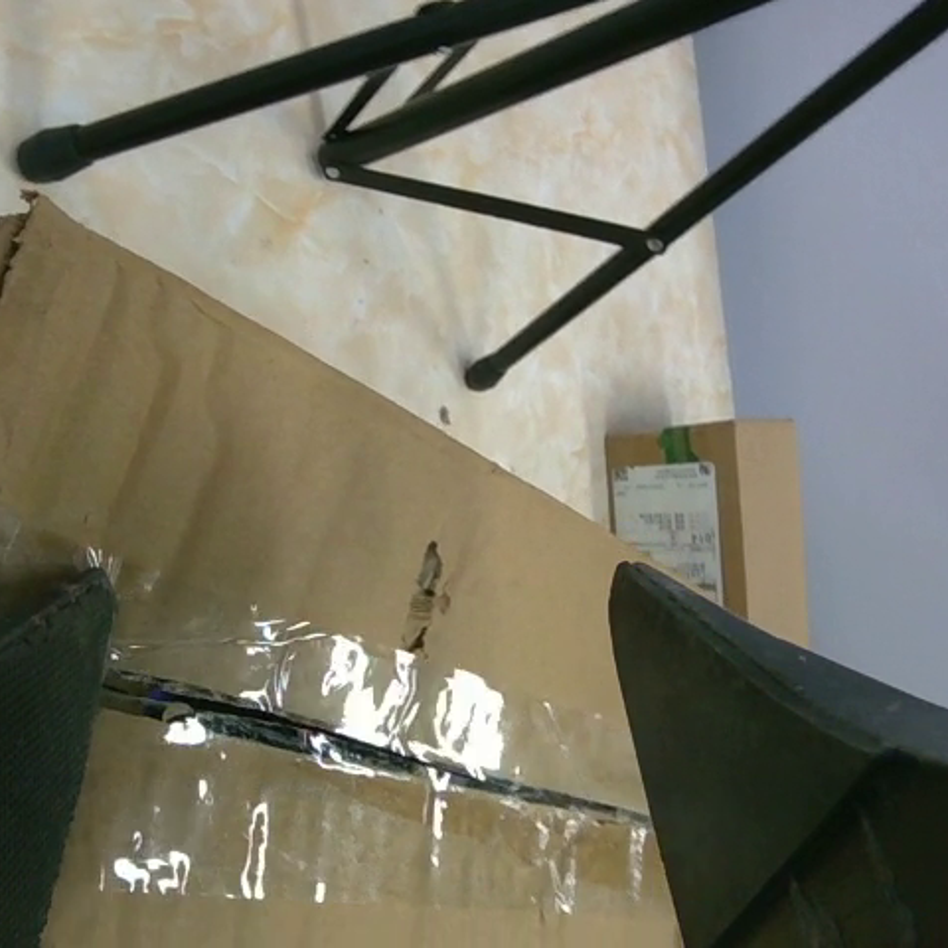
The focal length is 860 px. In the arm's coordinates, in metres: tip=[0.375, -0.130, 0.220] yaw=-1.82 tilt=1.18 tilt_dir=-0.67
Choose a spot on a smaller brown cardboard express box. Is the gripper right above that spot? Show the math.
Smaller brown cardboard express box: at (62, 395)
Spot straight below the gripper: (273, 585)
Error right in the picture ≈ -0.046 m
Error up in the picture ≈ 0.030 m
Picture right, in the arm's axes = (cos(yaw), sin(yaw)) = (cos(-1.82), sin(-1.82)) = (-0.247, -0.969)
Picture up, in the arm's axes = (-sin(yaw), cos(yaw)) = (0.969, -0.247)
Move = error right × picture right + error up × picture up = -0.046 × (-0.247, -0.969) + 0.030 × (0.969, -0.247) = (0.040, 0.037) m
Target = tip + move = (0.375, -0.130) + (0.040, 0.037) = (0.415, -0.093) m
Length of the move = √(0.040² + 0.037²) = 0.054 m
Lined up (within 0.02 m)? 0.054 ≥ 0.02, so no
